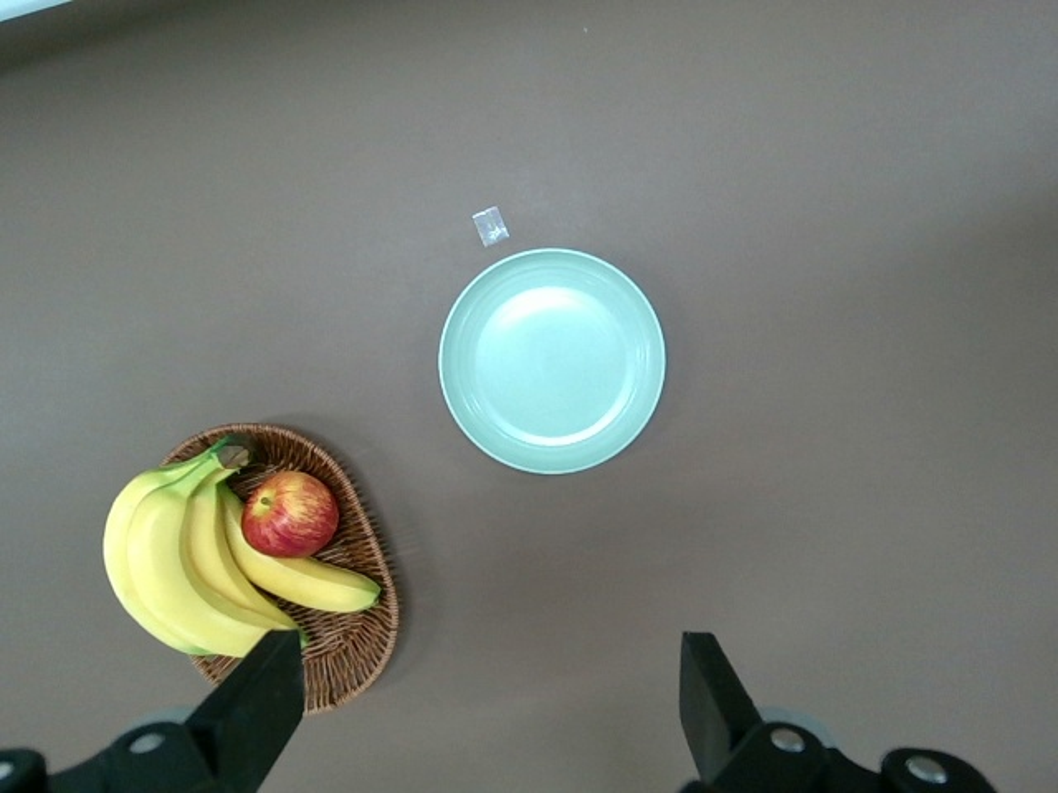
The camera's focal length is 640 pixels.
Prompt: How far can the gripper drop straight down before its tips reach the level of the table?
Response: 0.428 metres

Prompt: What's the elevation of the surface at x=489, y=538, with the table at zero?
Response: 0.000 metres

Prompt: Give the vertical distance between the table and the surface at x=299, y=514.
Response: 0.068 metres

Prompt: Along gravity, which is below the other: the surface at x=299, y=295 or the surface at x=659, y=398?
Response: the surface at x=299, y=295

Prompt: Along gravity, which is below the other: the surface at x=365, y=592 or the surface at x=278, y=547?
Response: the surface at x=365, y=592

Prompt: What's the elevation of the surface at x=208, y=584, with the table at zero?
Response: 0.083 metres

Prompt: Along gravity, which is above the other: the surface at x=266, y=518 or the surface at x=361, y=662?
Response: the surface at x=266, y=518

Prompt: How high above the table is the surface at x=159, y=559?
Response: 0.112 metres

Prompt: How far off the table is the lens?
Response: 0.585 metres

